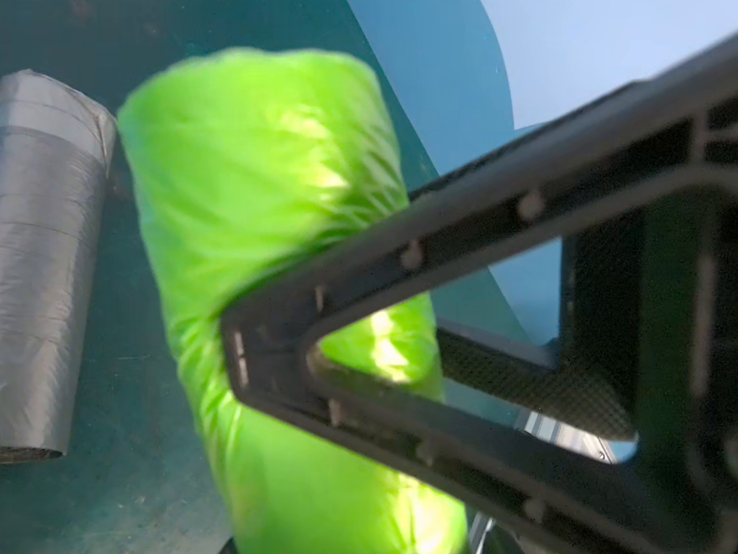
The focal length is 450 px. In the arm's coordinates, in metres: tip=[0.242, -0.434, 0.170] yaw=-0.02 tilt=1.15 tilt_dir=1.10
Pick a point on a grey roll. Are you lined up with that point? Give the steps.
Grey roll: pixel (3, 363)
Spot straight below the gripper: (116, 538)
Offset right in the picture ~ -0.062 m
Offset up in the picture ~ 0.050 m
Picture right, in the arm's axes = (cos(yaw), sin(yaw)) = (cos(-0.02), sin(-0.02)) = (1.000, -0.020)
Picture up, in the arm's axes = (-sin(yaw), cos(yaw)) = (0.020, 1.000)
Move = offset right * picture right + offset up * picture up = -0.062 * (1.000, -0.020) + 0.050 * (0.020, 1.000) = (-0.061, 0.051) m
Goal = tip + move = (0.242, -0.434) + (-0.061, 0.051) = (0.181, -0.383) m
Length of the move = sqrt((-0.061)**2 + 0.051**2) = 0.080 m
Lined up (within 0.02 m)? 0.080 >= 0.02, so no
